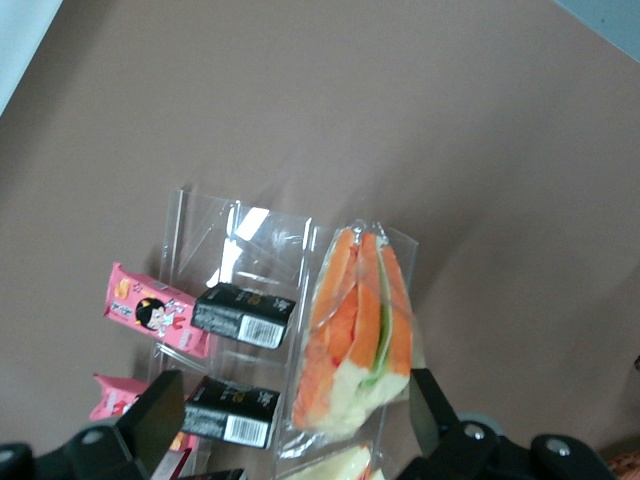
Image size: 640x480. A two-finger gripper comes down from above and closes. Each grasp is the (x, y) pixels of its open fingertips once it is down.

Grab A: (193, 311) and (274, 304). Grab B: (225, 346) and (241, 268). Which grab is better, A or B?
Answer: B

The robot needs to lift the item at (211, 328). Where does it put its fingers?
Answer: [[230, 350], [266, 273]]

